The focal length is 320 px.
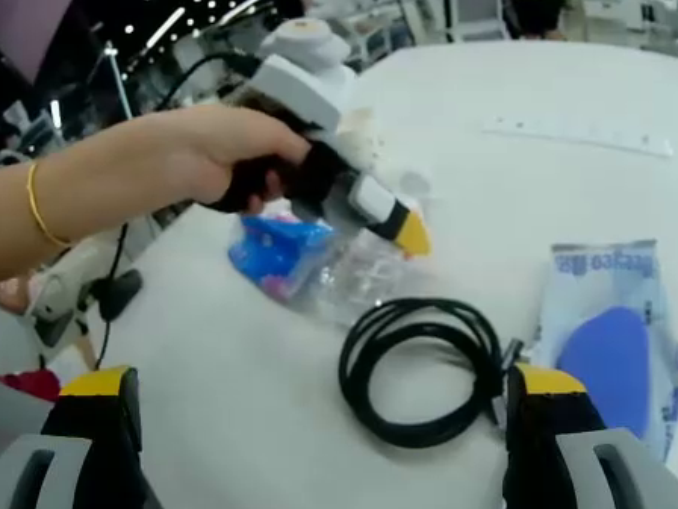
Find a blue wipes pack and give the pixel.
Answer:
(609, 346)

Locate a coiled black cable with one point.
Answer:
[348,365]

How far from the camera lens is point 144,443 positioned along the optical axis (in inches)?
8.97

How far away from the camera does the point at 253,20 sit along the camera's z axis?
4.000 meters

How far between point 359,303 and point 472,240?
11.9 centimetres

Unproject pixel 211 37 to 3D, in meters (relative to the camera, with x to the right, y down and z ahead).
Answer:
(-2.038, -3.503, 4.012)

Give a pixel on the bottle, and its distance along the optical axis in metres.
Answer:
(360,276), 0.260 metres

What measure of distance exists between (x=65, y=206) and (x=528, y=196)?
37.6 cm

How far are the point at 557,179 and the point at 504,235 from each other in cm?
10.7

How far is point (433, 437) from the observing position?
0.159m

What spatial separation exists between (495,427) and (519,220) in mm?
189

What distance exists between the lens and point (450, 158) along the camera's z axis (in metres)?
0.379

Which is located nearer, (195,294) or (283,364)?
(283,364)

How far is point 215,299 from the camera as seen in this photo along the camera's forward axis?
349mm

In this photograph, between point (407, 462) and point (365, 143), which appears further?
point (365, 143)

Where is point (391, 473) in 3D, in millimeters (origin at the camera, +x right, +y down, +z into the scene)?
(35, 138, 166)

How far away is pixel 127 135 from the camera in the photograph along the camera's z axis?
13.0 cm

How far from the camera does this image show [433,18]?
3561mm

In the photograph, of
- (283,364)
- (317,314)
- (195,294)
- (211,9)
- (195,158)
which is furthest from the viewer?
(211,9)

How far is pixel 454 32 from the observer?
1.773 meters
